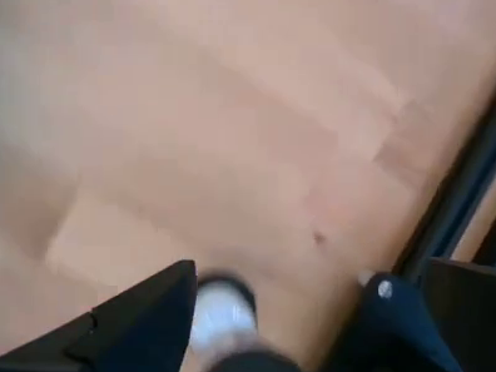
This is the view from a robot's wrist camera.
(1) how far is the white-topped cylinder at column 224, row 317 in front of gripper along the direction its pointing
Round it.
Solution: Approximately 0.08m.
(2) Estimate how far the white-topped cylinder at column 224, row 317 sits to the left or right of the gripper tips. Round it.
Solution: Estimate: 0.04m left.
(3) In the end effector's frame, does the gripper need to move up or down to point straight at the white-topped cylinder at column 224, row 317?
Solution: Move down.
